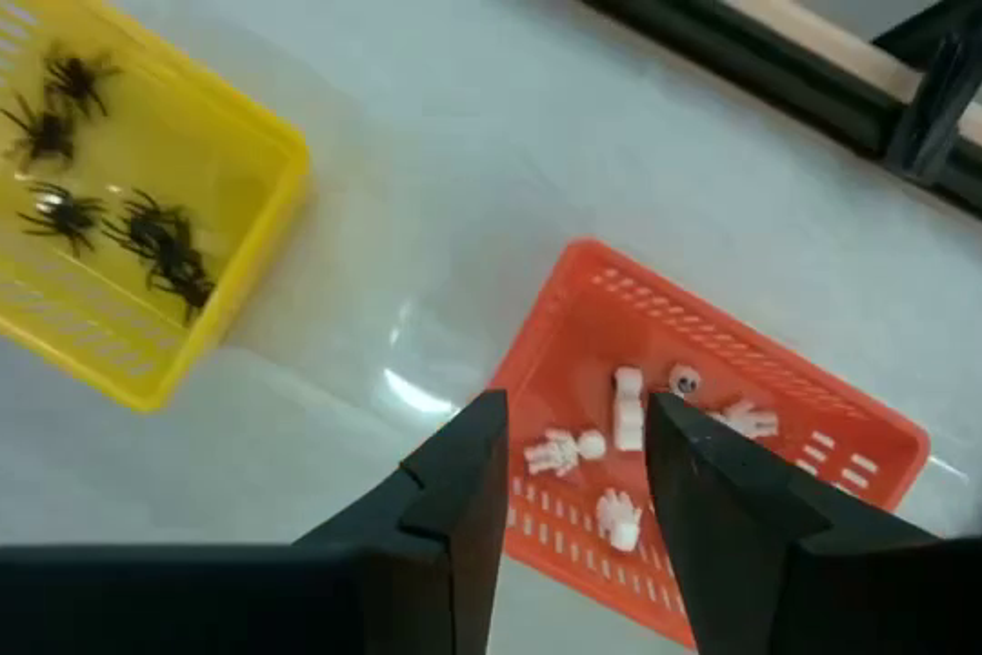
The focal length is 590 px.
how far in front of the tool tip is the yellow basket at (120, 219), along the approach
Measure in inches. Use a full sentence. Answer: Looking down the gripper's axis, the fingertips are behind the yellow basket at (120, 219) by 5.9 in.
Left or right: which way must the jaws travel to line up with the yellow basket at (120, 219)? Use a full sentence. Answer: To line up with the yellow basket at (120, 219), the gripper must shift left.
